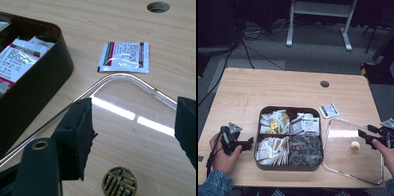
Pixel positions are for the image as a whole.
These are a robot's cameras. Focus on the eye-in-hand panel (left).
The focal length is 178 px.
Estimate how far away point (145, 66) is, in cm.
28.4
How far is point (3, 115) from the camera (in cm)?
19.8
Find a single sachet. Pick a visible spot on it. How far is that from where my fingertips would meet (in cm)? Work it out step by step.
Where the fingertips would meet: pixel (133, 108), depth ~ 11.2 cm
Single sachet: pixel (125, 57), depth ~ 29.8 cm
Ahead = object depth - fingertip depth = 29.8 - 11.2 = 18.6 cm
Right of the fingertips ~ 0.1 cm
Down from the fingertips ~ -7.4 cm
Straight-line distance = sqrt(ahead**2 + right**2 + down**2) = sqrt(18.6**2 + 0.1**2 + (-7.4)**2) = 20.0 cm
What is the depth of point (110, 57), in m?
0.301
